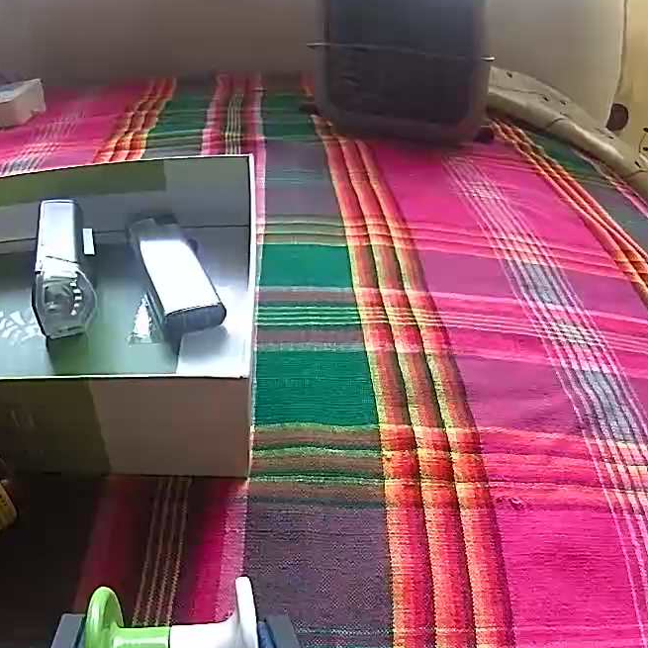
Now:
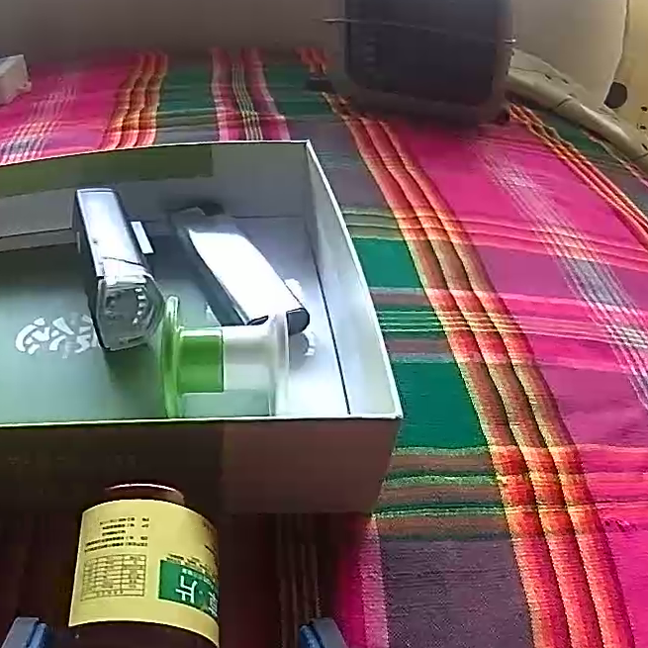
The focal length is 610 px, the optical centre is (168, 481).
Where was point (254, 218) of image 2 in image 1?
[203, 227]
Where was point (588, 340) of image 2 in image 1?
[517, 335]
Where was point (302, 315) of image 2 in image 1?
[219, 309]
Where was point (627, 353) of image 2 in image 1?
[560, 347]
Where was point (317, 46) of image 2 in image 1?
[321, 72]
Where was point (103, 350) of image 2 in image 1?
[45, 338]
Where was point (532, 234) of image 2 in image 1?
[483, 241]
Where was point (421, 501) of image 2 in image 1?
[298, 469]
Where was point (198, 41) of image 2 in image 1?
[204, 66]
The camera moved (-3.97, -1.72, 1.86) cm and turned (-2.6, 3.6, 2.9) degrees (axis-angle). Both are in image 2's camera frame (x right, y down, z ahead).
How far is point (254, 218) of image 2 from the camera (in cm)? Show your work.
Same point in image 1: (203, 227)
Lens distortion: too large to triangulate
Estimated depth: about 22.7 cm
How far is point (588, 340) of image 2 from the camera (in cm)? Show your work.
Same point in image 1: (517, 335)
Lens distortion: too large to triangulate
Estimated depth: about 17.7 cm
